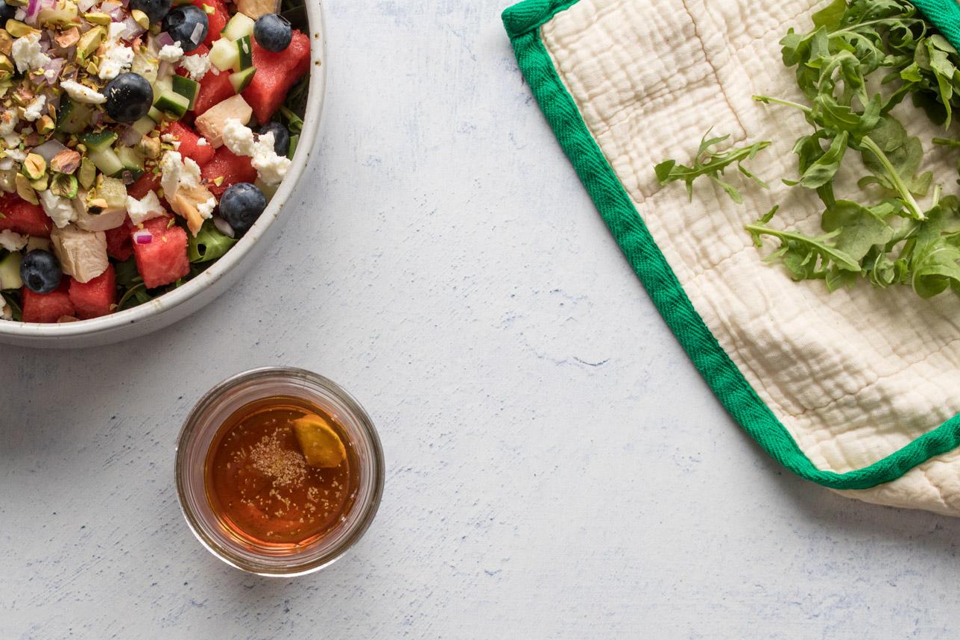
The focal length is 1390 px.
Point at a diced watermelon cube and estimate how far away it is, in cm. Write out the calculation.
Location: (276, 74)
Opposite edges: (253, 109), (304, 33)
Apparent size = sqrt((304 - 253)^2 + (109 - 33)^2) = 92 px
Physical size: about 3.0 cm
Distance = focal length * physical size / apparent size = 1390 * 3.0 / 92 = 45.3 cm
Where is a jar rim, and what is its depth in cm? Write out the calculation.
Location: (202, 441)
Opposite edges: (178, 441), (379, 500)
Apparent size = sqrt((379 - 178)^2 + (500 - 441)^2) = 209 px
Physical size: about 7.3 cm
Distance = focal length * physical size / apparent size = 1390 * 7.3 / 209 = 48.6 cm
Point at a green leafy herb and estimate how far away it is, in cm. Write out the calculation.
Location: (713, 165)
Opposite edges: (656, 174), (770, 145)
Apparent size = sqrt((770 - 656)^2 + (174 - 145)^2) = 118 px
Physical size: about 4.2 cm
Distance = focal length * physical size / apparent size = 1390 * 4.2 / 118 = 49.5 cm
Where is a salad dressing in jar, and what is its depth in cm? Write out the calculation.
Location: (279, 473)
Opposite edges: (206, 397), (348, 545)
Apparent size = sqrt((348 - 206)^2 + (545 - 397)^2) = 205 px
Physical size: about 7.2 cm
Distance = focal length * physical size / apparent size = 1390 * 7.2 / 205 = 48.8 cm
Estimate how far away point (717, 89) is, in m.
0.50
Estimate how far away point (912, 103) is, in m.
0.49
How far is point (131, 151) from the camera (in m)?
0.44
